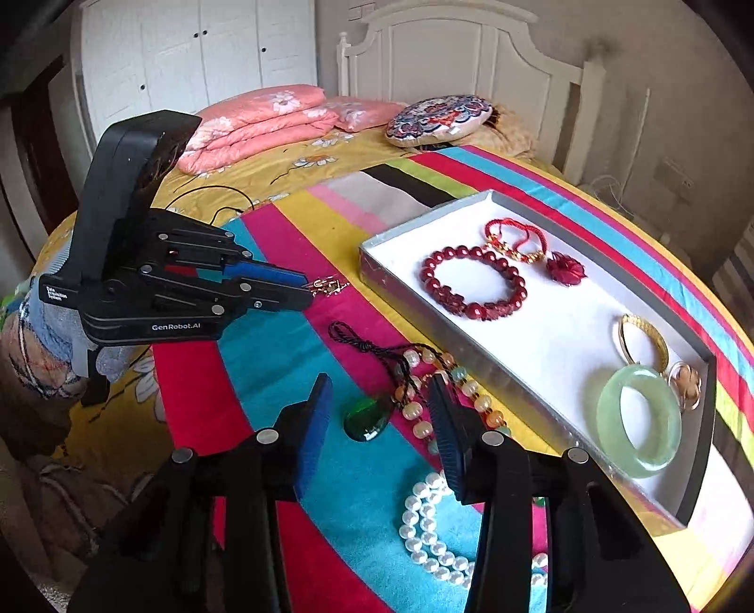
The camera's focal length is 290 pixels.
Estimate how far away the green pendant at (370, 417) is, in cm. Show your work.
True size ≈ 2.0 cm
Edge pixels: (356, 403), (383, 430)
Size in pixels = √((383 − 356)² + (430 − 403)²) = 38 px
Distance = focal length × true size / size in pixels = 290 × 2.0 / 38 = 15.3 cm
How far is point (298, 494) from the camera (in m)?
0.064
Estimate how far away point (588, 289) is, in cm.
20.6
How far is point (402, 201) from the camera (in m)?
0.303
